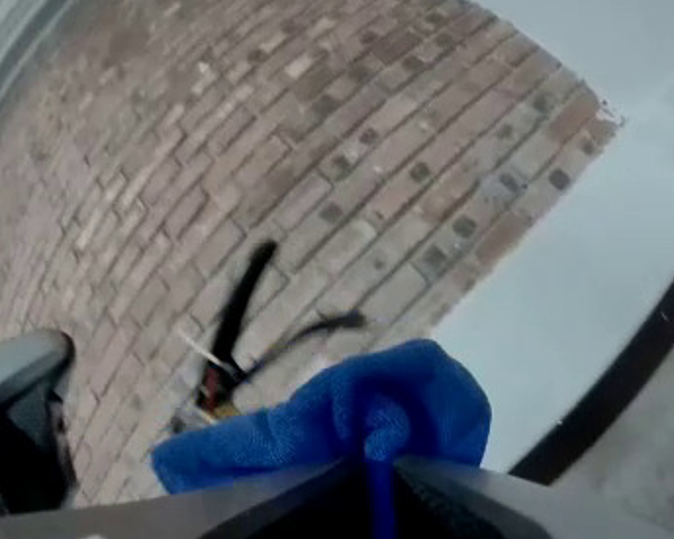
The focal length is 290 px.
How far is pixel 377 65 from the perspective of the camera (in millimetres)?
527

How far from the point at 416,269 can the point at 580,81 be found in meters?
0.532

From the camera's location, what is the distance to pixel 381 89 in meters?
0.517

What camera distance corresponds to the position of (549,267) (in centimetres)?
40.0

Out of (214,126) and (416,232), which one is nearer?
(416,232)

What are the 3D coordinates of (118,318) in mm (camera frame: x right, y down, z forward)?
(-479, 92, 580)

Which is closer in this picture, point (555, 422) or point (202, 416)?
point (555, 422)

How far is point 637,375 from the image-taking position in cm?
30.1

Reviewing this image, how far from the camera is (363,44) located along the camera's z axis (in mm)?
540

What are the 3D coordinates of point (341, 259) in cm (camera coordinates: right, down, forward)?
(0.8, -1.7, 49.1)

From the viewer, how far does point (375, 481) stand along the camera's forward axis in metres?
0.089

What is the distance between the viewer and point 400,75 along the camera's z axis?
1.685ft

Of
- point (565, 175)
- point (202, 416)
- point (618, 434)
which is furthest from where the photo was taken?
point (202, 416)

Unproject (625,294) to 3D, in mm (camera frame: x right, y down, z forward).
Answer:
(458, 26, 337)

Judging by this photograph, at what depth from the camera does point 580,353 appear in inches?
13.56

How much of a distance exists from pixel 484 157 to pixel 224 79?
0.563m

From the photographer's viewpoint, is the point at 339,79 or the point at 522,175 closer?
the point at 522,175

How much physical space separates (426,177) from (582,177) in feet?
0.958

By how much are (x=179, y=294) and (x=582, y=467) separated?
771 mm

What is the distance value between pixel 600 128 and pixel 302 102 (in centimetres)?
57.8

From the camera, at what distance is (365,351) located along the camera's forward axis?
1.523 ft

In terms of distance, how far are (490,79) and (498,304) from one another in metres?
0.430

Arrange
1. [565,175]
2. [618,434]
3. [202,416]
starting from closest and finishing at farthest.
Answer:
[618,434] → [565,175] → [202,416]
